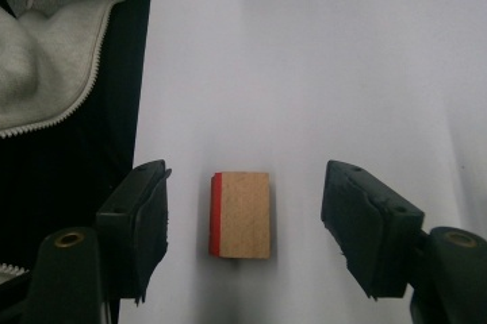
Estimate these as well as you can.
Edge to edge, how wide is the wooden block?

1.0 inches

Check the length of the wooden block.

1.4 inches

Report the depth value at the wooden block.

4.8 inches

